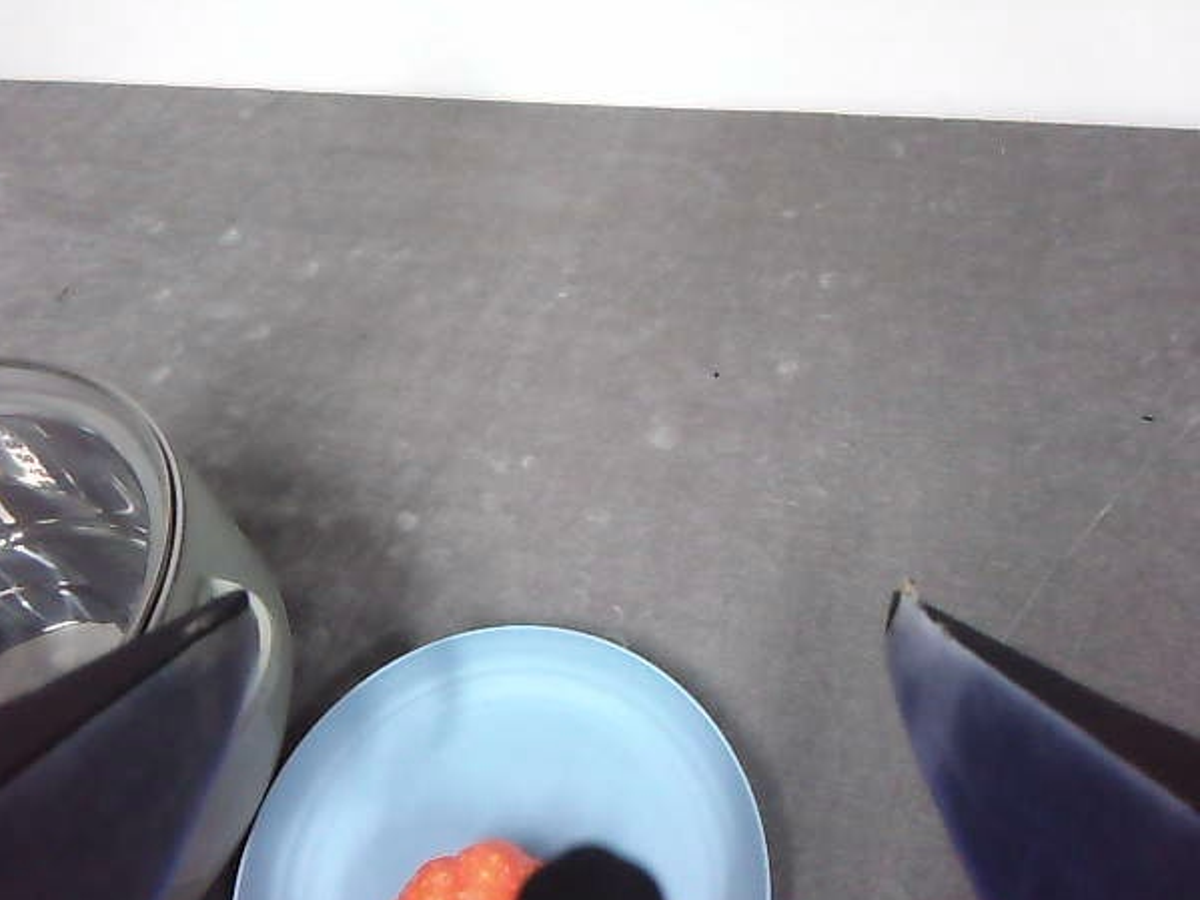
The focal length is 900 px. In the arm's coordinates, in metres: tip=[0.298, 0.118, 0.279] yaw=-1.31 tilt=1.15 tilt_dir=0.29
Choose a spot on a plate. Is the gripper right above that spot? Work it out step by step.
Plate: pixel (519, 746)
Going straight down, the gripper lands: below the picture
Error right in the picture ≈ -0.039 m
Error up in the picture ≈ 0.105 m
Picture right, in the arm's axes = (cos(yaw), sin(yaw)) = (cos(-1.31), sin(-1.31)) = (0.258, -0.966)
Picture up, in the arm's axes = (-sin(yaw), cos(yaw)) = (0.966, 0.258)
Move = error right × picture right + error up × picture up = -0.039 × (0.258, -0.966) + 0.105 × (0.966, 0.258) = (0.091, 0.065) m
Target = tip + move = (0.298, 0.118) + (0.091, 0.065) = (0.389, 0.183) m
Length of the move = √(0.091² + 0.065²) = 0.112 m
Lined up (within 0.02 m)? 0.112 ≥ 0.02, so no
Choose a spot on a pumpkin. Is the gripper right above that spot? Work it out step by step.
Pumpkin: pixel (469, 882)
Going straight down, the gripper lands: below the picture
Error right in the picture ≈ -0.047 m
Error up in the picture ≈ 0.032 m
Picture right, in the arm's axes = (cos(yaw), sin(yaw)) = (cos(-1.31), sin(-1.31)) = (0.258, -0.966)
Picture up, in the arm's axes = (-sin(yaw), cos(yaw)) = (0.966, 0.258)
Move = error right × picture right + error up × picture up = -0.047 × (0.258, -0.966) + 0.032 × (0.966, 0.258) = (0.019, 0.054) m
Target = tip + move = (0.298, 0.118) + (0.019, 0.054) = (0.317, 0.172) m
Length of the move = √(0.019² + 0.054²) = 0.057 m
Lined up (within 0.02 m)? 0.057 ≥ 0.02, so no
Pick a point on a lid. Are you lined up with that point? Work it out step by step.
Lid: pixel (19, 484)
Going straight down, the gripper lands: below the picture
Error right in the picture ≈ -0.251 m
Error up in the picture ≈ 0.185 m
Picture right, in the arm's axes = (cos(yaw), sin(yaw)) = (cos(-1.31), sin(-1.31)) = (0.258, -0.966)
Picture up, in the arm's axes = (-sin(yaw), cos(yaw)) = (0.966, 0.258)
Move = error right × picture right + error up × picture up = -0.251 × (0.258, -0.966) + 0.185 × (0.966, 0.258) = (0.114, 0.290) m
Target = tip + move = (0.298, 0.118) + (0.114, 0.290) = (0.412, 0.408) m
Length of the move = √(0.114² + 0.290²) = 0.312 m
Lined up (within 0.02 m)? 0.312 ≥ 0.02, so no
